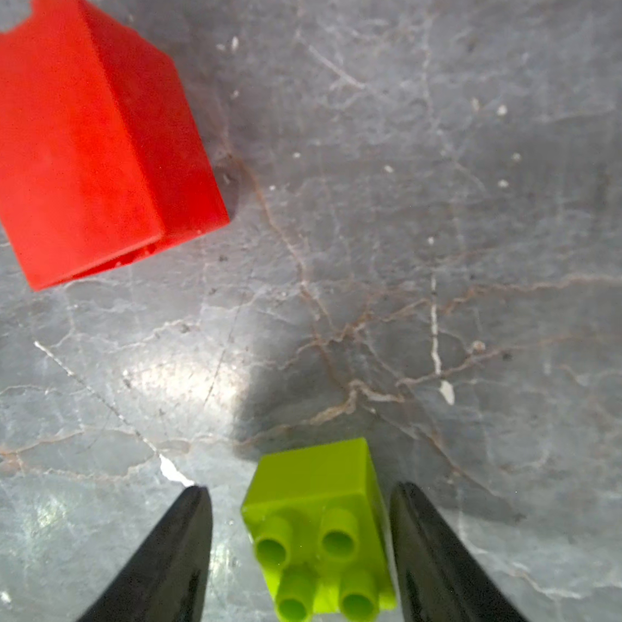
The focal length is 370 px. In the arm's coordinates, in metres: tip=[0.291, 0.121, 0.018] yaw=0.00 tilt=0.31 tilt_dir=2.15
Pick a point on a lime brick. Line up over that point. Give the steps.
Lime brick: at (317, 529)
Spot straight below the gripper: (302, 502)
Gap right in the image ≈ 0.005 m
Gap up in the image ≈ 0.001 m
Image right, in the arm's axes = (cos(yaw), sin(yaw)) = (cos(0.00), sin(0.00)) = (1.000, 0.000)
Image up, in the arm's axes = (-sin(yaw), cos(yaw)) = (0.000, 1.000)
Move = gap right * image right + gap up * image up = 0.005 * (1.000, 0.000) + 0.001 * (0.000, 1.000) = (0.005, 0.001) m
Target = tip + move = (0.291, 0.121) + (0.005, 0.001) = (0.296, 0.122) m
Distance to move = sqrt(0.005^2 + 0.001^2) = 0.005 m
Lined up before moving (within 0.02 m)? 0.005 < 0.02, so yes
